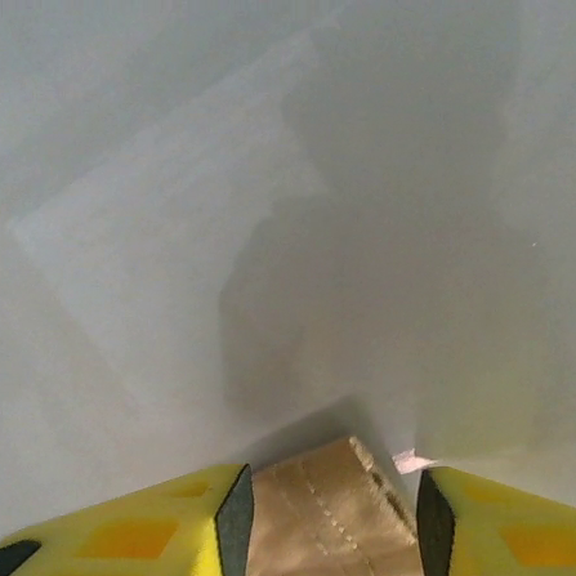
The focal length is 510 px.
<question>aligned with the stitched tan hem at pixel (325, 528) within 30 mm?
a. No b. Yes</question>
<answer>b.</answer>
